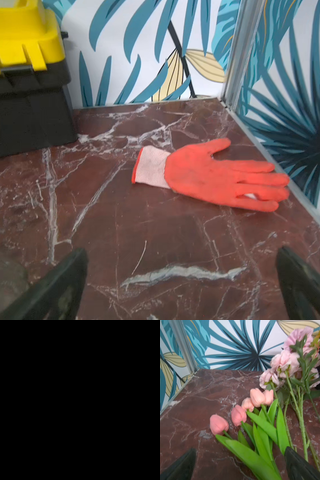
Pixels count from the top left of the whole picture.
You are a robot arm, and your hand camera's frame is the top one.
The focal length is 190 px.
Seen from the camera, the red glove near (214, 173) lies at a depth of 29.2 centimetres.
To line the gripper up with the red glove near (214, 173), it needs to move 4.9 centimetres right.
